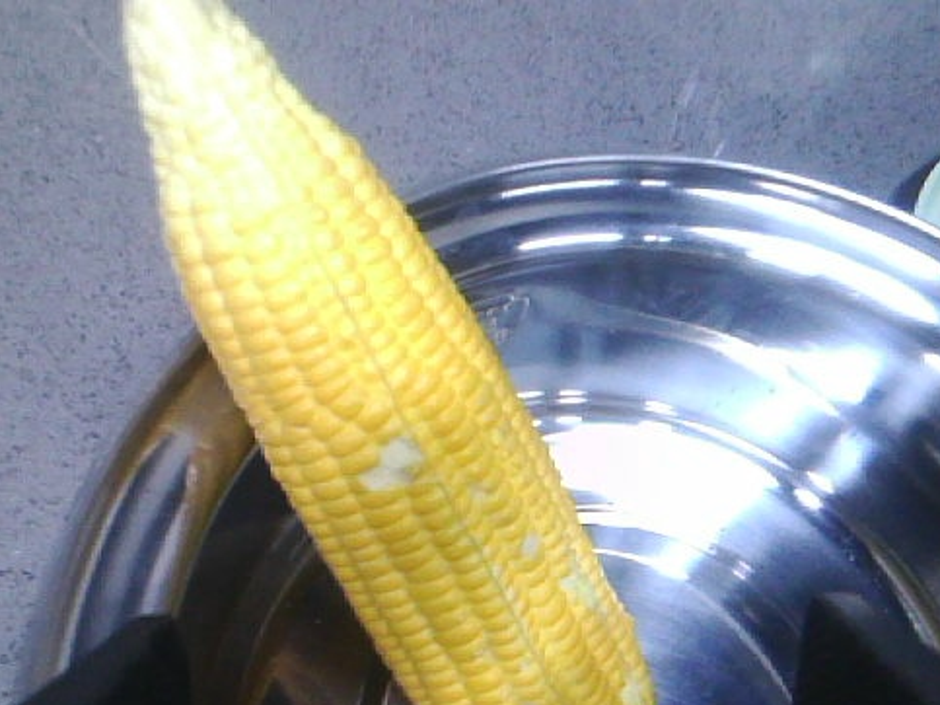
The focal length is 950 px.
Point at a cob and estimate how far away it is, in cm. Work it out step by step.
Pixel: (407, 456)
Edge pixels: (266, 452), (479, 328)
Apparent size = √((479 − 266)² + (452 − 328)²) = 246 px
Real size ≈ 4.7 cm
Depth = focal length × real size ÷ apparent size = 950 × 4.7 ÷ 246 = 18.2 cm
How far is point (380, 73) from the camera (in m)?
0.40
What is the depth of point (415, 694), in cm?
20.0
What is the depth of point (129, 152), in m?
0.37
